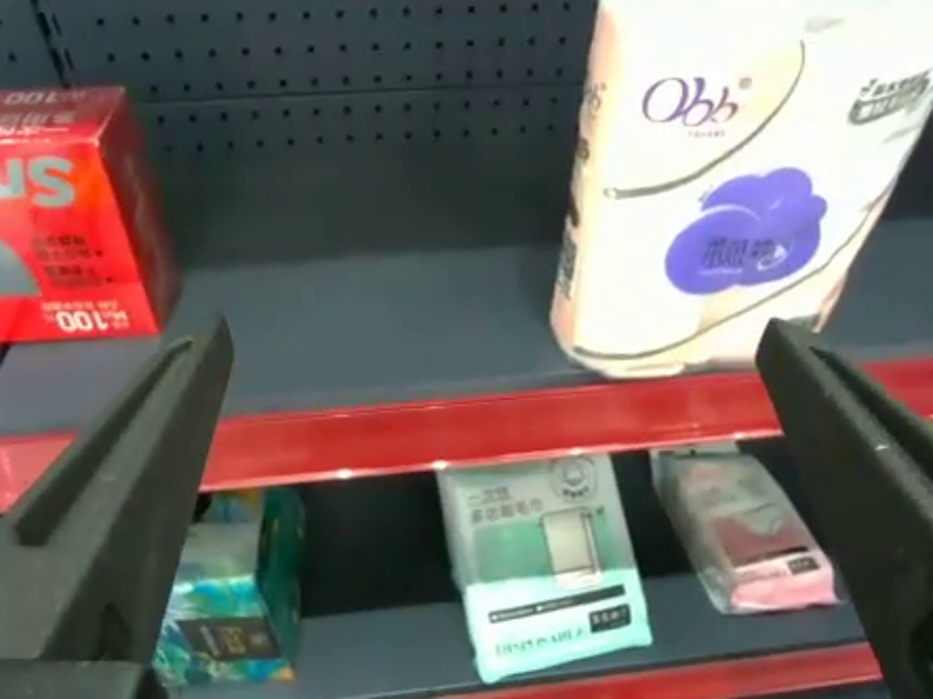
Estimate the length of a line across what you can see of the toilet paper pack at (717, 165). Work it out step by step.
Physical size ≈ 15.0 cm
Endpoints: (578, 146), (890, 190)
Size in pixels = √((890 - 578)² + (190 - 146)²) = 315 px
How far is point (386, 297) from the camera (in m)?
0.432
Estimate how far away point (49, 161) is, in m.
0.329
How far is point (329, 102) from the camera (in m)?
0.538
